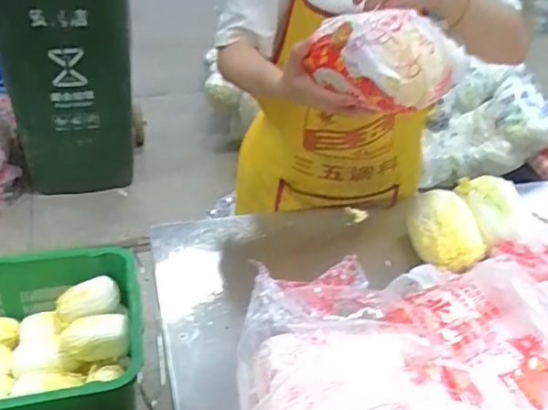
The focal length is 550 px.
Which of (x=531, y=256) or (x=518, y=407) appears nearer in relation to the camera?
(x=518, y=407)

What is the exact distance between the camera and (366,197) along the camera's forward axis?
1064 mm

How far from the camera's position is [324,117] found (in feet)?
3.114

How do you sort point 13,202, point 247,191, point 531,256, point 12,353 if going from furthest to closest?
1. point 13,202
2. point 12,353
3. point 247,191
4. point 531,256

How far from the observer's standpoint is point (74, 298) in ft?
5.409

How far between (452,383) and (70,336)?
118.1 cm

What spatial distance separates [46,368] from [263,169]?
33.57 inches

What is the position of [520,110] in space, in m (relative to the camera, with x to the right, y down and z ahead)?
(1.161, -0.447, 2.584)

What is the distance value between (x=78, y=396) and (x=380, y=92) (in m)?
0.965

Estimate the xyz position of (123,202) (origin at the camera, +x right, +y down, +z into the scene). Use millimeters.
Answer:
(-739, -12, 2737)

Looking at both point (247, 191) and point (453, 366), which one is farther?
point (247, 191)

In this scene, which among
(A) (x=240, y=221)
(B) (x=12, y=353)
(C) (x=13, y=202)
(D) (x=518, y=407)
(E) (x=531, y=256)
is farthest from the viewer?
(C) (x=13, y=202)

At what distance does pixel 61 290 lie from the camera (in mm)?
1647

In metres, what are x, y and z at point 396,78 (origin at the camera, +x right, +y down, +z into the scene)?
(0.137, -0.141, 0.612)

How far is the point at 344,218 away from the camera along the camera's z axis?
1.046 m

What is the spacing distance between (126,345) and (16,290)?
1.345ft

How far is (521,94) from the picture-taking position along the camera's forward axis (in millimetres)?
2633

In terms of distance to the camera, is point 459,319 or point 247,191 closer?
point 459,319

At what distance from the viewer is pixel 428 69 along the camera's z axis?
610 millimetres

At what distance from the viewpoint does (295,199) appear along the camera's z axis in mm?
1088

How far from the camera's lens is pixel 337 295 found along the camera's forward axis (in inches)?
26.01

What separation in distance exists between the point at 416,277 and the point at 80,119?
2230 mm

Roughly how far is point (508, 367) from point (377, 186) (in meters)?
0.506
